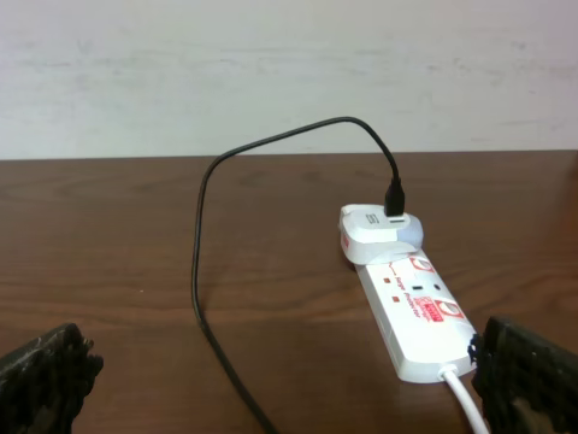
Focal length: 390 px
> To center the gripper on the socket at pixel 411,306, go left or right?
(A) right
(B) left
A
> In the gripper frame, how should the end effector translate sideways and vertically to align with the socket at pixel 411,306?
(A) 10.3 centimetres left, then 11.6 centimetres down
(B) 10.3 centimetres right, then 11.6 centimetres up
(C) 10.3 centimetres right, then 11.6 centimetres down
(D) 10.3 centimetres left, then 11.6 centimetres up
C
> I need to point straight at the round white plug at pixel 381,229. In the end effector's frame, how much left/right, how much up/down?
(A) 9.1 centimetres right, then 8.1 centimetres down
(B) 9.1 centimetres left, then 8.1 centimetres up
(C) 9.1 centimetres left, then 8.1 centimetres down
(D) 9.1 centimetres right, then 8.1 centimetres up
A
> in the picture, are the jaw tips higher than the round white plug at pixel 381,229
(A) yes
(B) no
B
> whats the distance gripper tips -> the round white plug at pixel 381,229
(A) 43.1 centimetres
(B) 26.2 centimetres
B
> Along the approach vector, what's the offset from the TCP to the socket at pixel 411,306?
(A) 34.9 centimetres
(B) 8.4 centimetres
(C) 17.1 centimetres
C
